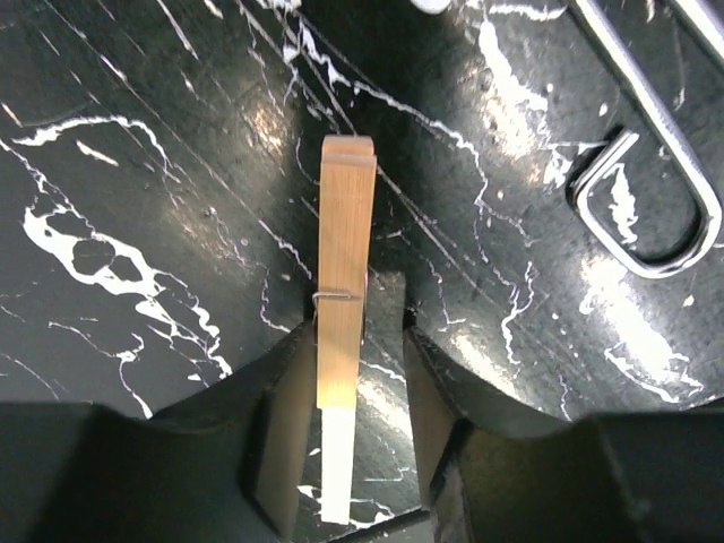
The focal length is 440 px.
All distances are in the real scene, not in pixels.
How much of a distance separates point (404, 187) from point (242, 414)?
0.251 ft

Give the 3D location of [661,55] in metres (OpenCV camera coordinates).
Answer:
(0.070, -0.051, 0.102)

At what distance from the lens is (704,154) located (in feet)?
0.38

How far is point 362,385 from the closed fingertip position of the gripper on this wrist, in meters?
0.03

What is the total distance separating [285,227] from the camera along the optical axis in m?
0.13

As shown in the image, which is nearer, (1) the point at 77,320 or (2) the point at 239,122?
(2) the point at 239,122

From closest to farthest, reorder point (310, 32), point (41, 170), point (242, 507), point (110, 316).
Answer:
point (242, 507) < point (310, 32) < point (41, 170) < point (110, 316)

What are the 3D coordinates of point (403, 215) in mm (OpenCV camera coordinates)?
(11, -17, 127)

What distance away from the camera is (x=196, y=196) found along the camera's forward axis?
126mm

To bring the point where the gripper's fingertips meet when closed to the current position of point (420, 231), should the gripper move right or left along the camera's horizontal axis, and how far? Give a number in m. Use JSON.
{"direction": "right", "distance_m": 0.019}

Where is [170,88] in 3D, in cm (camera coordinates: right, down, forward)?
(-4.9, -4.7, 11.0)

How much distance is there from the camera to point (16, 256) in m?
0.14

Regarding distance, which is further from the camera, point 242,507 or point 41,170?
point 41,170

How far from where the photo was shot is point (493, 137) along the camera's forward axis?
0.11m

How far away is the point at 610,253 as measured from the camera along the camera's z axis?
132 mm

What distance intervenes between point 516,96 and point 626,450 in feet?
0.32

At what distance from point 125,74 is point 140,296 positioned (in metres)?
0.07

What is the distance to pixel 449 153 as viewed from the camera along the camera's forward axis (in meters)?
0.12

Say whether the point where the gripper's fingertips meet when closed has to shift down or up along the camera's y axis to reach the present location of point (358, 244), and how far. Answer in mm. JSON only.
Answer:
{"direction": "up", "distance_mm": 27}

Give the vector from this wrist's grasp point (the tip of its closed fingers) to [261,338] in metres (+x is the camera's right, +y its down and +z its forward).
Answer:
(-0.034, 0.003, 0.007)

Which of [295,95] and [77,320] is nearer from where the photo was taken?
[295,95]

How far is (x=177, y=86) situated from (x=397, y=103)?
5.5 cm

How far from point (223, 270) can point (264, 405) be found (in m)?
0.07

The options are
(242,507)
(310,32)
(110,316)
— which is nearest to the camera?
(242,507)

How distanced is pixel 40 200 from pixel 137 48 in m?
0.06

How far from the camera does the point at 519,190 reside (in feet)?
0.40

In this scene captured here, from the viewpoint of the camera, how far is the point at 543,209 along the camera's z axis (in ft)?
0.41
